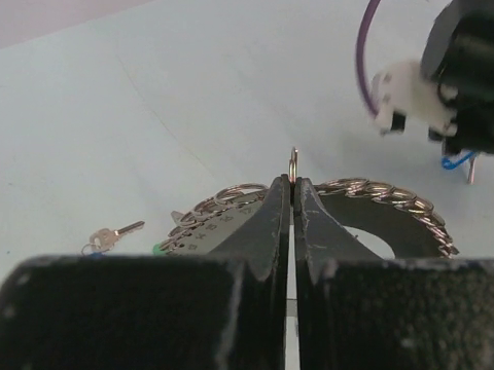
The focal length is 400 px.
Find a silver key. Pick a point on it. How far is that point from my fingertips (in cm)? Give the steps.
Where the fingertips would meet: at (291, 186), depth ≈ 14.9 cm
Silver key: at (104, 238), depth ≈ 40.2 cm
Ahead = object depth − fingertip depth = 40.2 − 14.9 = 25.3 cm
Right of the fingertips ≈ -19.2 cm
Down from the fingertips ≈ 8.3 cm
Distance = √(ahead² + right² + down²) = √(25.3² + (-19.2)² + 8.3²) = 32.8 cm
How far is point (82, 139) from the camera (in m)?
0.473
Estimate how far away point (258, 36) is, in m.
0.609
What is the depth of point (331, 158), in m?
0.482
